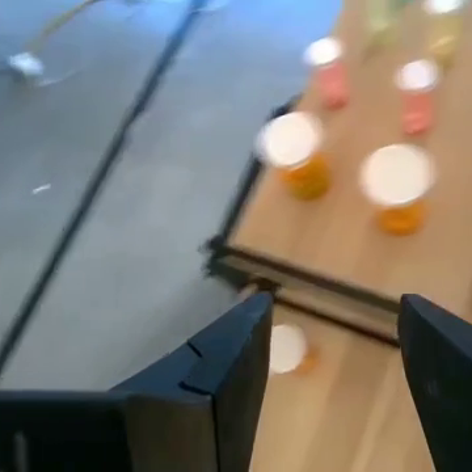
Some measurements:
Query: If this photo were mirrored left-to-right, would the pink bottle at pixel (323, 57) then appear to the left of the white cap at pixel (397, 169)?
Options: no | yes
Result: no
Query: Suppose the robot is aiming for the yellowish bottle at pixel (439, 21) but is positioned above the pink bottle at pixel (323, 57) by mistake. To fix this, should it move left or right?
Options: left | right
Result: right
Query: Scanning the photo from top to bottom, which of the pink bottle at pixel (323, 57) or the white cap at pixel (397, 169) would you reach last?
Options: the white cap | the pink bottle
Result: the white cap
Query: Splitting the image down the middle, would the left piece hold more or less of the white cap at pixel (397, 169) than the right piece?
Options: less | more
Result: less
